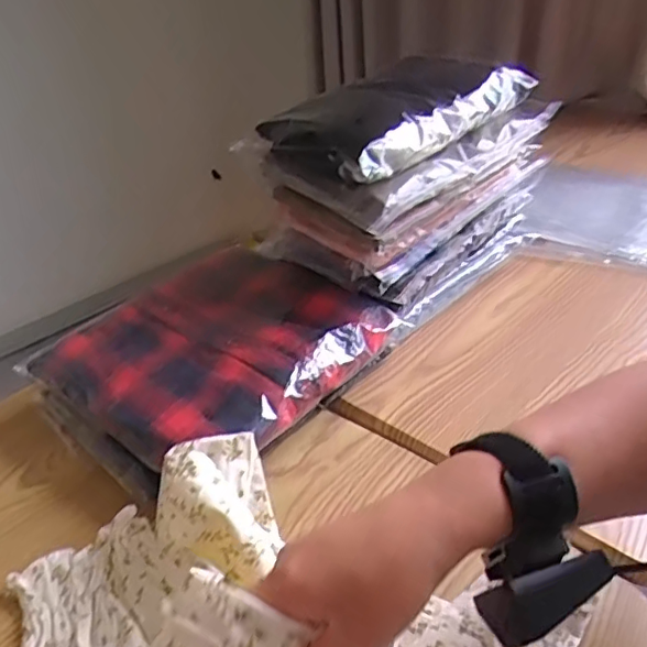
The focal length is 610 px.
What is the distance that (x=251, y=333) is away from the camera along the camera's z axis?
570mm

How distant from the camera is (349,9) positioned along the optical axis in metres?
1.630

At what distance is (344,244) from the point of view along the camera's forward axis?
610 millimetres

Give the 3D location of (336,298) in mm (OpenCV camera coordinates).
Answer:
(12, -24, 602)

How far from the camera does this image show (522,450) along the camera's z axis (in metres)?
0.312

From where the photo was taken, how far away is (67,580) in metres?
0.429

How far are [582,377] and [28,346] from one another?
6.787 ft

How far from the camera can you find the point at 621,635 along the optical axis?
38.9 centimetres

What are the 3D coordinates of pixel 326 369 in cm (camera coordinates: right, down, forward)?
(0.2, 4.1, 54.5)

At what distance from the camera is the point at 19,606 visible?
1.398 ft

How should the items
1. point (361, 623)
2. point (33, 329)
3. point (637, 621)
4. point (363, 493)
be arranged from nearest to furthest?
point (361, 623)
point (637, 621)
point (363, 493)
point (33, 329)

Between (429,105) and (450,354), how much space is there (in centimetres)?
25.2

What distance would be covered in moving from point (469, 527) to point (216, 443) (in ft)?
0.720

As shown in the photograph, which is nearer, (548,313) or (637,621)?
(637,621)

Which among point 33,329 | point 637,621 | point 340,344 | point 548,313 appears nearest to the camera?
point 637,621

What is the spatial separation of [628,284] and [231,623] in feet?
2.185

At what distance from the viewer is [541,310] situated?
0.710 m

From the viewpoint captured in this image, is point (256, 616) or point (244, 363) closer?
point (256, 616)

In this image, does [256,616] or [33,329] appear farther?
[33,329]

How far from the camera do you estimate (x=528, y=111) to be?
68.6 cm

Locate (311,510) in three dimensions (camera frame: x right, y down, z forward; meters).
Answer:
(-0.009, 0.146, 0.479)

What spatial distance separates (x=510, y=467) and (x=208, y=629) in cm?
16.5

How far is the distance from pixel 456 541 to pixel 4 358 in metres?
2.236
